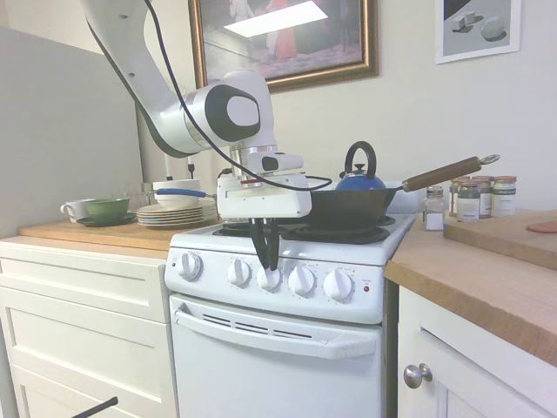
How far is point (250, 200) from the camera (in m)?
0.62
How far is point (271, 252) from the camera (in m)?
0.63
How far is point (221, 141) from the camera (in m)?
0.52
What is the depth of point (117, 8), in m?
0.42
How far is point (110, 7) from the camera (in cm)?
41.7
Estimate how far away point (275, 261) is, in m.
0.65
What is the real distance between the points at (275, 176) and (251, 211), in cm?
9.3
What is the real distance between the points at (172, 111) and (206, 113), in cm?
7.7
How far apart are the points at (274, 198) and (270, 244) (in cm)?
8.8
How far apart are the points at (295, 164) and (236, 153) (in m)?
0.10
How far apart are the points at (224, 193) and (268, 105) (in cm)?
18.4
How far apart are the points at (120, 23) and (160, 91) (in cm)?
12.1
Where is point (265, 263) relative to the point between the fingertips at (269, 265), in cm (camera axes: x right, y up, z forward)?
-0.8, 0.4, -0.6
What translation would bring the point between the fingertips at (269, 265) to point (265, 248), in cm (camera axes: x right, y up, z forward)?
-0.8, 3.3, -1.5
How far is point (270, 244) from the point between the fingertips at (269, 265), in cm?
4.8
